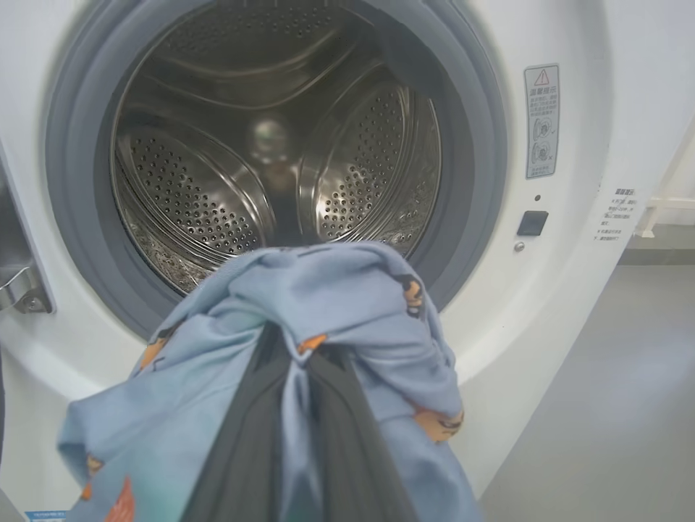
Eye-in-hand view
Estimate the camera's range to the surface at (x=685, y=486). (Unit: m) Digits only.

0.631

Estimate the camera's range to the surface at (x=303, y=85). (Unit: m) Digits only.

0.495

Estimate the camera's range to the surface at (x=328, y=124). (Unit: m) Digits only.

0.548

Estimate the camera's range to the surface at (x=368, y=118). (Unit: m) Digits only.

0.565

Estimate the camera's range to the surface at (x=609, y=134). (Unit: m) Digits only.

0.271

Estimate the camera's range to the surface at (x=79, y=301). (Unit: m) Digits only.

0.247

